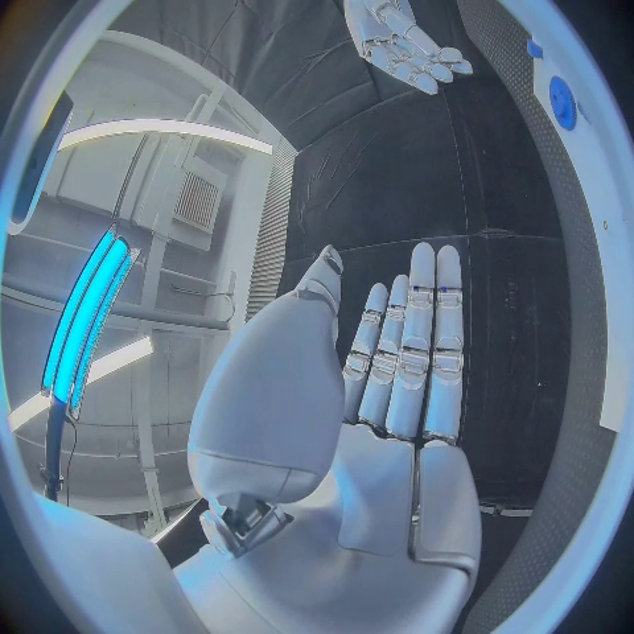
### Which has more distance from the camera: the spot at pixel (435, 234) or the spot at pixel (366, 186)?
the spot at pixel (366, 186)

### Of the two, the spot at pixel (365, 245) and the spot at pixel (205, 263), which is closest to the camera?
the spot at pixel (365, 245)

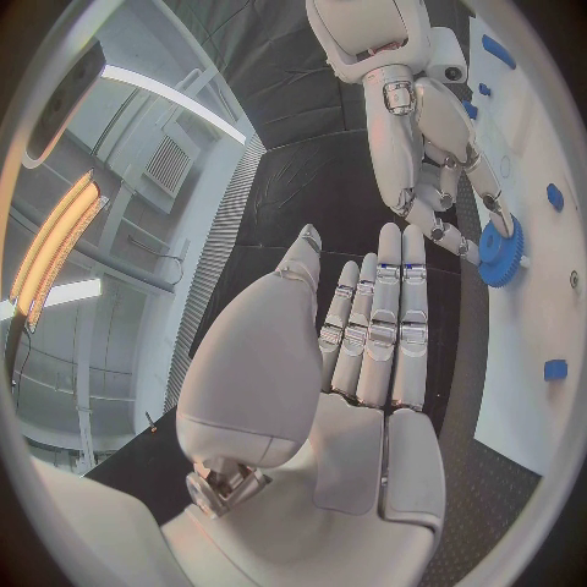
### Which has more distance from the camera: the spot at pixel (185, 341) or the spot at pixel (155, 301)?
the spot at pixel (155, 301)

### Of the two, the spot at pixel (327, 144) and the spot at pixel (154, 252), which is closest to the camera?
the spot at pixel (327, 144)

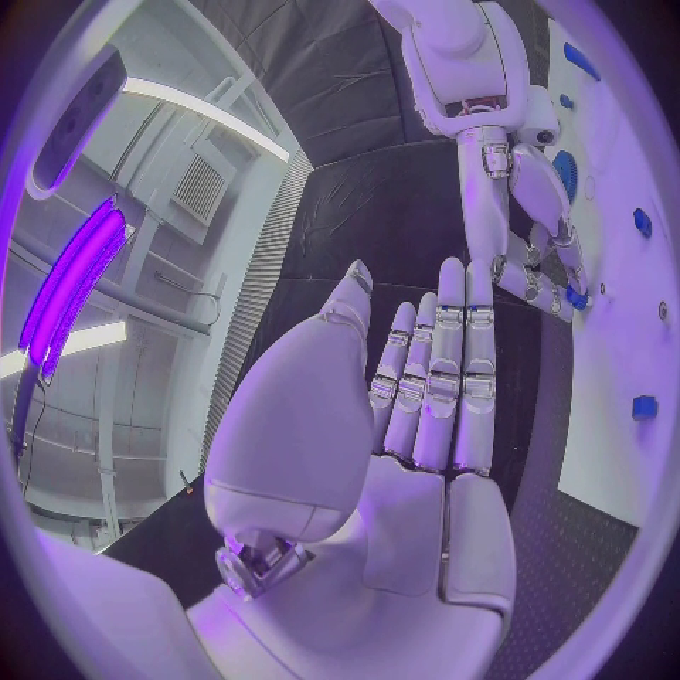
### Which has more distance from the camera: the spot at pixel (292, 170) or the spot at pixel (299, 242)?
the spot at pixel (292, 170)

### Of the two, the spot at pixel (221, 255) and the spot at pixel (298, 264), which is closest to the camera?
the spot at pixel (298, 264)

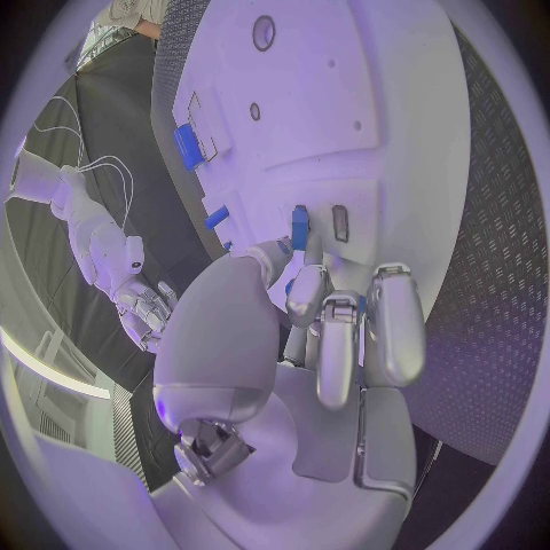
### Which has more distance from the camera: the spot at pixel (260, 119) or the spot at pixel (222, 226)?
the spot at pixel (222, 226)

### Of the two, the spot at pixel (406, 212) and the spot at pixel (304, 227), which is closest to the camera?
the spot at pixel (406, 212)

